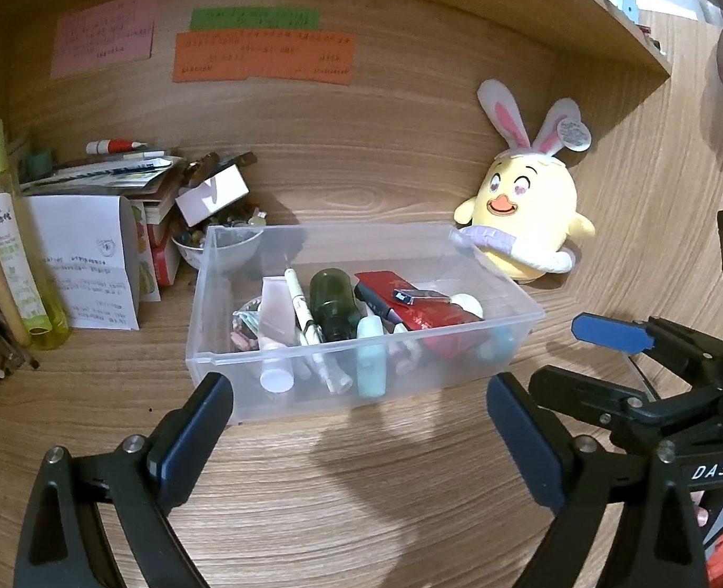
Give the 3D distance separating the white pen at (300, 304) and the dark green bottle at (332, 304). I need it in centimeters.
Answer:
2.7 centimeters
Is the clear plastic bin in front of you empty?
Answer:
No, it isn't.
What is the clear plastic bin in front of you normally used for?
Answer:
Storing small items
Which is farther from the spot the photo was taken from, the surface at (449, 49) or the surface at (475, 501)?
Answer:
the surface at (449, 49)
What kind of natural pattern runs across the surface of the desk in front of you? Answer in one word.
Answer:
Woodgrain
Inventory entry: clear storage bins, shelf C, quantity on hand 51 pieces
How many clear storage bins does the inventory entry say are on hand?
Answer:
The entry lists 51 pieces on hand.
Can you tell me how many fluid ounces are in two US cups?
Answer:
There are 16 US fluid ounces in two US cups.
